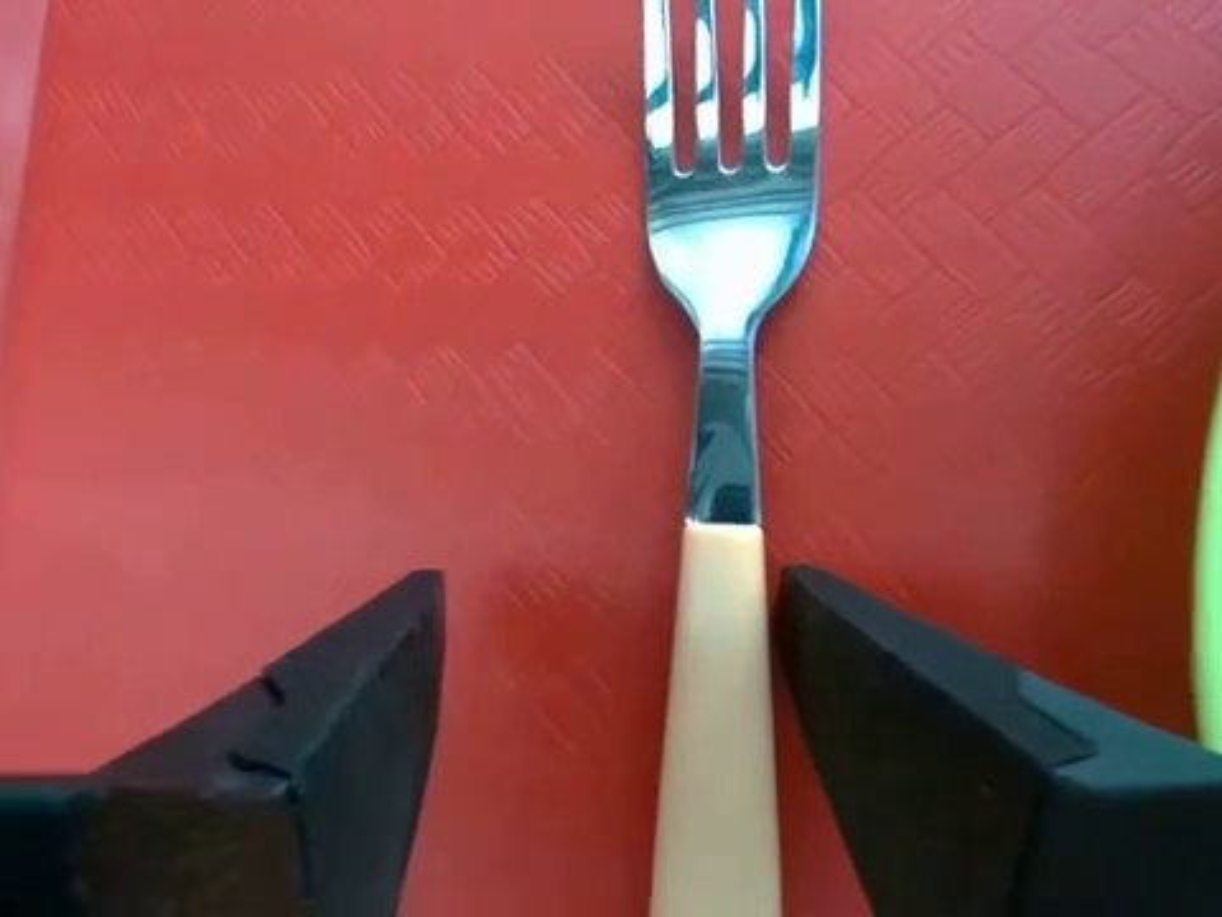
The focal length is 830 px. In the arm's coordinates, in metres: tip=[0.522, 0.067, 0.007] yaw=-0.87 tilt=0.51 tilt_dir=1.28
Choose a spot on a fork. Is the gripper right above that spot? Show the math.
Fork: at (726, 304)
Spot straight below the gripper: (640, 594)
Error right in the picture ≈ 0.013 m
Error up in the picture ≈ 0.040 m
Picture right, in the arm's axes = (cos(yaw), sin(yaw)) = (cos(-0.87), sin(-0.87)) = (0.645, -0.764)
Picture up, in the arm's axes = (-sin(yaw), cos(yaw)) = (0.764, 0.645)
Move = error right * picture right + error up * picture up = 0.013 * (0.645, -0.764) + 0.040 * (0.764, 0.645) = (0.039, 0.016) m
Goal = tip + move = (0.522, 0.067) + (0.039, 0.016) = (0.561, 0.083) m
Length of the move = sqrt(0.039^2 + 0.016^2) = 0.042 m
Lined up (within 0.02 m)? 0.042 >= 0.02, so no
